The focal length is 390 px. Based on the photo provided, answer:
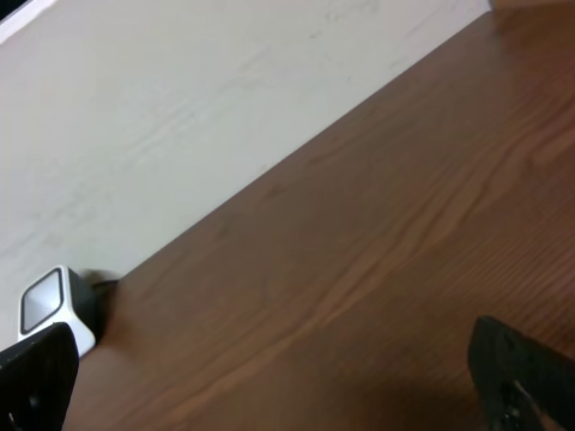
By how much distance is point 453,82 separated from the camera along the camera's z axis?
0.515 metres

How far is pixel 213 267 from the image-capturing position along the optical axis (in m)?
0.487

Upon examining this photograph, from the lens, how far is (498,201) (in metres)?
0.322

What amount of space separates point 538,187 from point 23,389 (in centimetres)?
34.9

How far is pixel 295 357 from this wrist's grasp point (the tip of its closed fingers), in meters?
0.232

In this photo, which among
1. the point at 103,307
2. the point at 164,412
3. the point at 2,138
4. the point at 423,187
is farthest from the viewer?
the point at 103,307

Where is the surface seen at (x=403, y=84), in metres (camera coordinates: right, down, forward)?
(0.173, -0.198, 0.592)

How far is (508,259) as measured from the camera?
27.9 centimetres

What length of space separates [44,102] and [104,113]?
0.245 feet

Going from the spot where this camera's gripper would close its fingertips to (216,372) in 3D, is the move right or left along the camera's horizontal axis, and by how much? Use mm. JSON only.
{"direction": "left", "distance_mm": 59}

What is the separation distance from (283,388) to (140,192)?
39.0 cm

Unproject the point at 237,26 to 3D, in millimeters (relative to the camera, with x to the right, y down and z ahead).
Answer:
(-69, -261, 531)

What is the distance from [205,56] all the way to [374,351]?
0.442 meters

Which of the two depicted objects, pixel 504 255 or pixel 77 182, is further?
pixel 77 182

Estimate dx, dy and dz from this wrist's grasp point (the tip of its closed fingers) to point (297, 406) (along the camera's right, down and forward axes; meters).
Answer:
(0.012, 0.102, 0.184)

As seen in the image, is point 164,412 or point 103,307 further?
point 103,307

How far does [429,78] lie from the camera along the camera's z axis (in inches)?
21.99

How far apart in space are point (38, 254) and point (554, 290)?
0.625 m

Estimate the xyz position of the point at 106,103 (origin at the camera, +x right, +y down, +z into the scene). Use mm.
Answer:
(-248, -153, 516)

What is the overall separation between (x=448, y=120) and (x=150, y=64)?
0.387 m

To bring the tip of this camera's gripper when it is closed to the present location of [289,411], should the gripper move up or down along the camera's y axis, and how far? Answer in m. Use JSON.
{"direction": "down", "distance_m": 0.106}

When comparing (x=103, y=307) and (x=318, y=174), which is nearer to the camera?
(x=318, y=174)

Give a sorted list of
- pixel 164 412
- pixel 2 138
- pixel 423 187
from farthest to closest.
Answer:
1. pixel 2 138
2. pixel 423 187
3. pixel 164 412

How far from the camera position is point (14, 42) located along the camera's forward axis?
0.462m

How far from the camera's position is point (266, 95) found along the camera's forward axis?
0.575 metres

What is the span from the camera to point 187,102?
1.791 feet

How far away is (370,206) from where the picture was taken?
410mm
